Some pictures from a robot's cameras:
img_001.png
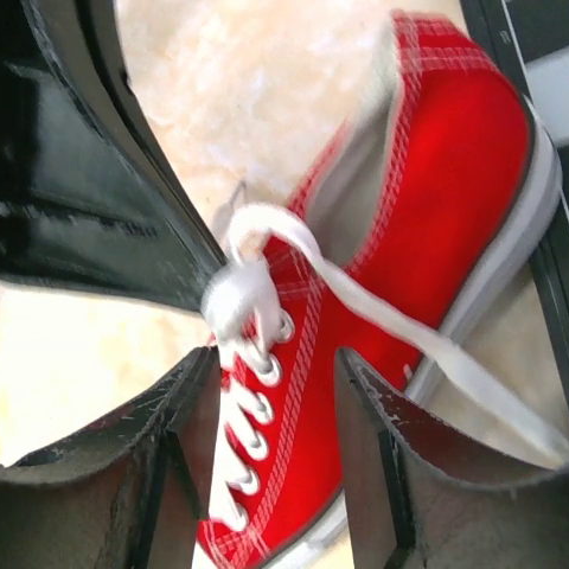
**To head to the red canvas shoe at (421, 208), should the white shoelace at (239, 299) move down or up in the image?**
up

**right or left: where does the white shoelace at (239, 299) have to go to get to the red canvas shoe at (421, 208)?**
right

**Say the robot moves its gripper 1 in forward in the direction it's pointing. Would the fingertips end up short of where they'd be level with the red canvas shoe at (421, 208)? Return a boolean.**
true

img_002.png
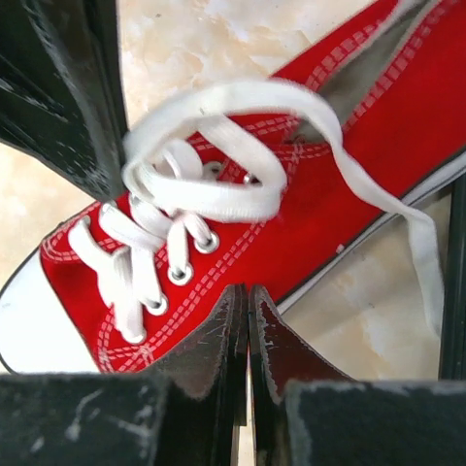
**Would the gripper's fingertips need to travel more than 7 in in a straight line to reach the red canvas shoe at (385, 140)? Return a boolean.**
false

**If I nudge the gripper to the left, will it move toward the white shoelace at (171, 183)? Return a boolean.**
true

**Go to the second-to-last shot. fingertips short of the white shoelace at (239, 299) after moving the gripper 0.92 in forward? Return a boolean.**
false

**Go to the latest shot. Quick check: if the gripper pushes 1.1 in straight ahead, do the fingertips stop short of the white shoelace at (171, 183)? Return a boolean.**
false

